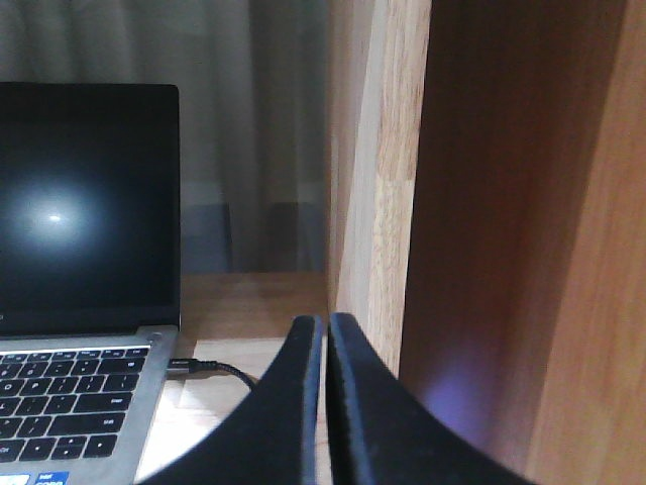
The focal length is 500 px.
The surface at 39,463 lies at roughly 12.1 inches from the camera.
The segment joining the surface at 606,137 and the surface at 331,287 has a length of 10.3 inches.
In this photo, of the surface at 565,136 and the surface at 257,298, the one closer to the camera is the surface at 565,136.
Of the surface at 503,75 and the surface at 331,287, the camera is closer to the surface at 503,75.
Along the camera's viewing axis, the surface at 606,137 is 10.6 inches out.
